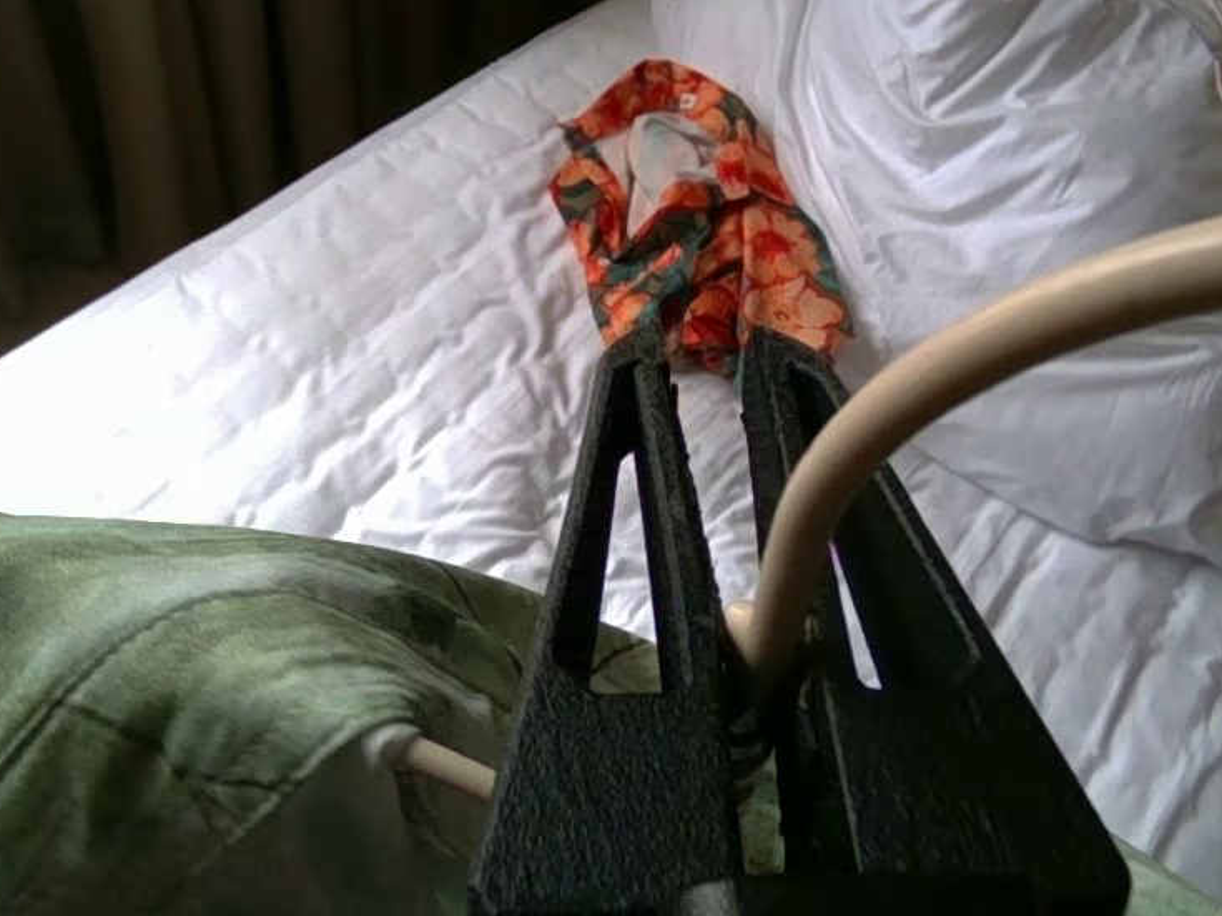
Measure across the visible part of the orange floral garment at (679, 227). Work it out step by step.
Real size ~ 22.3 cm
Opposite edges: (582, 263), (787, 189)
Apparent size = sqrt((787 - 582)**2 + (263 - 189)**2) = 218 px
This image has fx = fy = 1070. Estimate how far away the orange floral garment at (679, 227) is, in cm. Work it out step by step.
Depth = focal length * real size / apparent size = 1070 * 22.3 / 218 = 109.5 cm
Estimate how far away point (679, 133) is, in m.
1.147
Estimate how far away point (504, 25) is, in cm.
212.9
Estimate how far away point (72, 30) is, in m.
1.686
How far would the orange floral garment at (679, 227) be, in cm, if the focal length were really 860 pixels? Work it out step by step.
Depth = focal length * real size / apparent size = 860 * 22.3 / 218 = 88.0 cm
